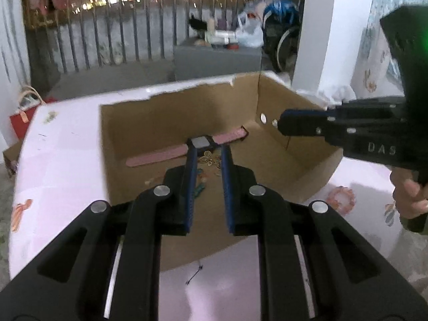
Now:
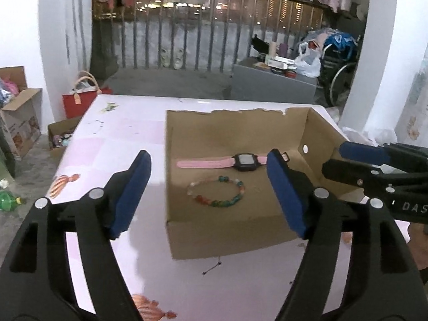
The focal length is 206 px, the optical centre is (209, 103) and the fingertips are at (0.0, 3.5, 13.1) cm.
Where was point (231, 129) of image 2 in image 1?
[176, 112]
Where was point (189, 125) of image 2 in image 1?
[129, 117]
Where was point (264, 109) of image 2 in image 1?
[209, 84]
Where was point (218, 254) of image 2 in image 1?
[196, 257]
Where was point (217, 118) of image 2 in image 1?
[158, 103]
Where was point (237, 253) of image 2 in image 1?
[216, 251]
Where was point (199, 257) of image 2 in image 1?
[177, 266]
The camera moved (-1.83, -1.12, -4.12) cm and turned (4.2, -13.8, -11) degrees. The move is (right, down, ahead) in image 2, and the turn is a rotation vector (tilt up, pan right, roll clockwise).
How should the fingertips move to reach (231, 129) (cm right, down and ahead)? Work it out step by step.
Same point in image 1: (176, 112)
Lens distortion: small
With the camera's turn undone = (176, 112) rotated by (-4.2, 13.8, 11) degrees = (223, 125)
Parallax in x = 223 - 231 = -8 px, too small to triangulate
Depth ≈ 38.1 cm
Right of the camera ≈ 3.9 cm
Down from the camera ≈ 4.9 cm
Offset = (right, down, depth) - fingertips = (3.9, 4.9, 38.1) - (0.0, 3.5, 13.1) = (3.9, 1.4, 25.0) cm
Would the fingertips close on that exact spot? no
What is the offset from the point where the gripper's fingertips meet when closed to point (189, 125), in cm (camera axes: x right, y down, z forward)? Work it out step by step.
Same point in image 1: (129, 117)
Lens distortion: too large to triangulate
Depth ≈ 36.4 cm
Right of the camera ≈ -3.5 cm
Down from the camera ≈ 4.1 cm
Offset = (right, down, depth) - fingertips = (-3.5, 4.1, 36.4) - (0.0, 3.5, 13.1) = (-3.5, 0.6, 23.3) cm
Would the fingertips close on that exact spot? no
